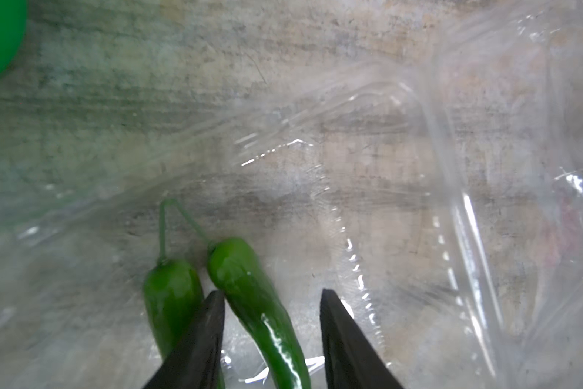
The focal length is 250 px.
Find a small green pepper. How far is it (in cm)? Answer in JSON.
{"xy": [236, 273], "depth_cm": 9.7}
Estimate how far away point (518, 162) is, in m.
0.166
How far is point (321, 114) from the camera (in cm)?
12.5
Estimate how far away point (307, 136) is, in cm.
12.4
